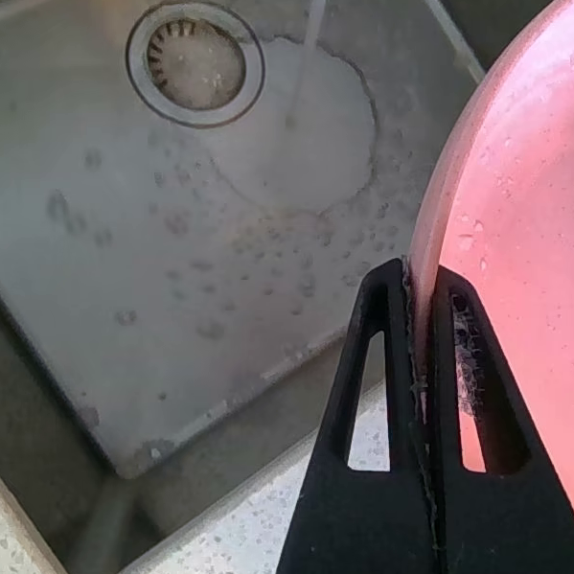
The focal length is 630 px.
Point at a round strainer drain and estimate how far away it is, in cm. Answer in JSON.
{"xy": [195, 66], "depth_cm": 52.4}
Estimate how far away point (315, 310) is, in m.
0.531
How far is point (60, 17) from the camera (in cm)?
49.3
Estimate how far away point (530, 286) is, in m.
0.180
